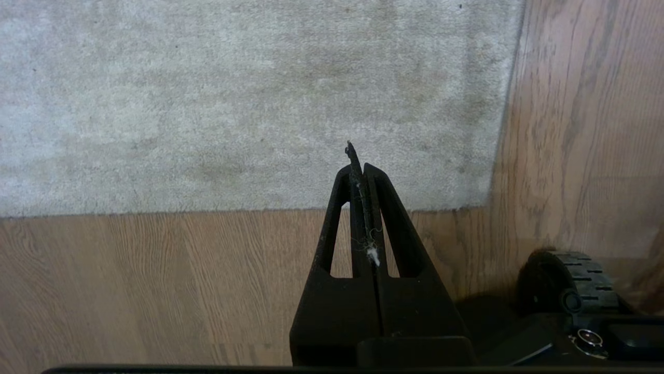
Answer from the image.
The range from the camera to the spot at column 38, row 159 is 51.3 centimeters.
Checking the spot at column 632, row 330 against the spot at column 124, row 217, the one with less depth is the spot at column 632, row 330.
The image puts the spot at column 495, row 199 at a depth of 52.0 centimeters.
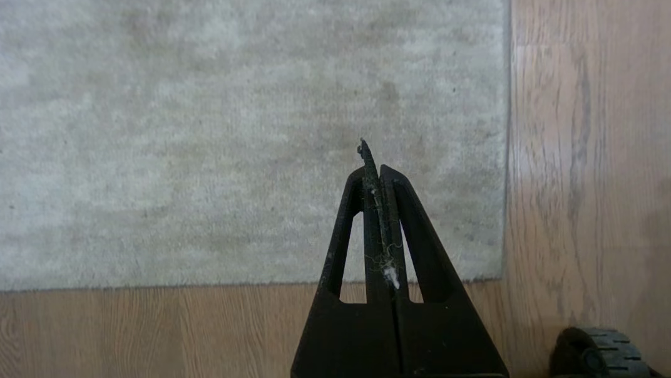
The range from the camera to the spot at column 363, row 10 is 57.5 centimeters.
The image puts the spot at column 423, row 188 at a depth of 58.0 centimeters.
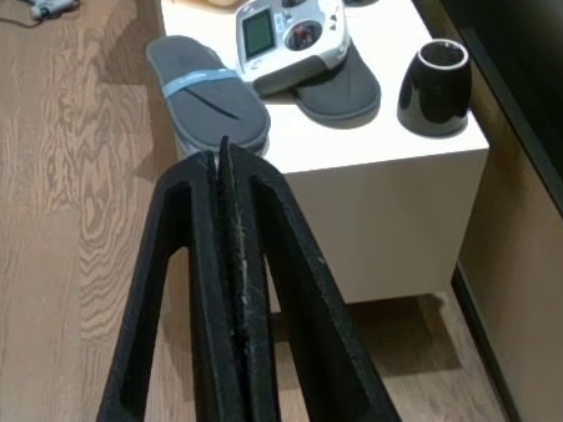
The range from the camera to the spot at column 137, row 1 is 195.3 centimeters.
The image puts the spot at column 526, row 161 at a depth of 109.8 centimeters.
